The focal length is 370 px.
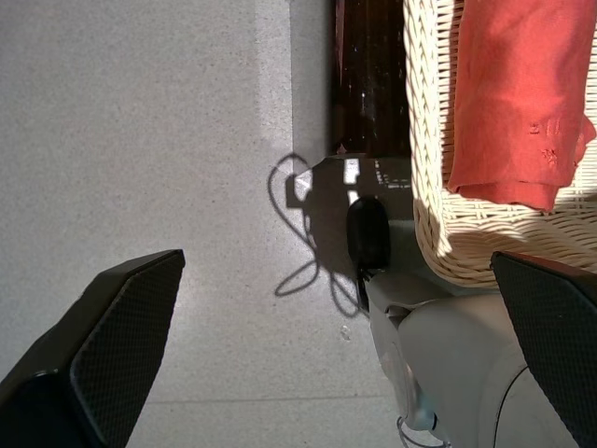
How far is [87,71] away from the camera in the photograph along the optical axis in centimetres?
61.5

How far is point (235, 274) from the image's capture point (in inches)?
24.13

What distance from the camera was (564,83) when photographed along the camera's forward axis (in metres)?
0.215

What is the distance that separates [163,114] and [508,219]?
1.766 ft

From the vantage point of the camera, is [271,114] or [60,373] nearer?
[60,373]

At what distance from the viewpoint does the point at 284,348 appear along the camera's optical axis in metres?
0.607

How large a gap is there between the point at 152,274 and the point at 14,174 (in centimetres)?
73.1

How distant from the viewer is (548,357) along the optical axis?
84mm

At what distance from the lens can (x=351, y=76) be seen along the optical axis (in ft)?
0.795

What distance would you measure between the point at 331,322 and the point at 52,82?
625 millimetres

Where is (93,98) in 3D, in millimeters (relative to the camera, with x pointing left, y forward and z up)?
(342, 618, 219)

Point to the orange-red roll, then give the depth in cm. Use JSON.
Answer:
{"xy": [513, 92], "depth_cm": 21.7}

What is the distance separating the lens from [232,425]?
62.8cm

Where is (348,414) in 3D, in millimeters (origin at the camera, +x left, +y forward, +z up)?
(-88, 612, -315)

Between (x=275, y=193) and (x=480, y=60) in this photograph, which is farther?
(x=275, y=193)

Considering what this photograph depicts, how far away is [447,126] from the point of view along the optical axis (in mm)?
250

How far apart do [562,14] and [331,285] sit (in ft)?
1.483

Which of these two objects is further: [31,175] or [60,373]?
[31,175]
